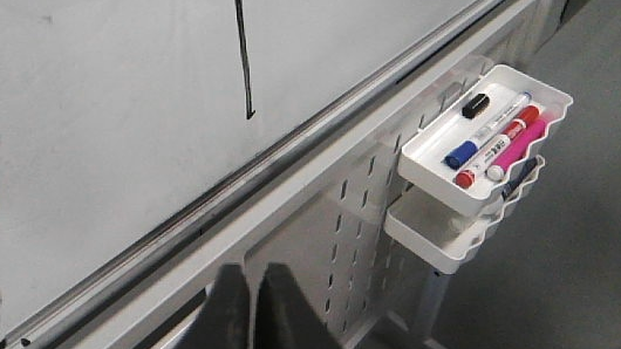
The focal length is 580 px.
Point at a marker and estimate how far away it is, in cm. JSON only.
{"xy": [459, 156], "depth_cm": 54.1}
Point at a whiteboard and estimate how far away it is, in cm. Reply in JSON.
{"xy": [59, 19], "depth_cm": 19.8}
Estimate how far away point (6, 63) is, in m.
0.191
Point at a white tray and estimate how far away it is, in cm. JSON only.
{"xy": [423, 168], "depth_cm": 51.9}
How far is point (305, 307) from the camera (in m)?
0.093
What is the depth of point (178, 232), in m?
0.306
